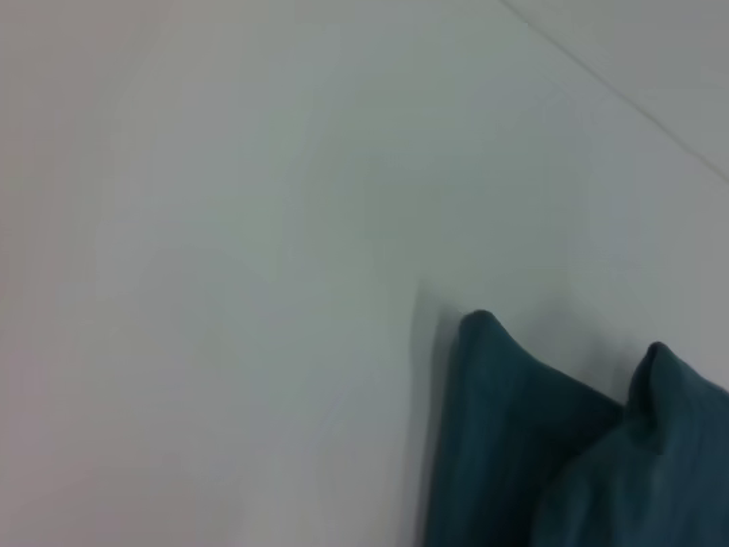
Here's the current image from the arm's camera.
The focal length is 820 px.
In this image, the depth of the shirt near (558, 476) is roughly 9.1 inches.
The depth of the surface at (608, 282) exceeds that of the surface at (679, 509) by 1.9 inches.
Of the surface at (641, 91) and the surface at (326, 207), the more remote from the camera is the surface at (641, 91).
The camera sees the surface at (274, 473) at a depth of 7.6 inches.
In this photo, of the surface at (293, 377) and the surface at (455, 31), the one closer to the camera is the surface at (293, 377).
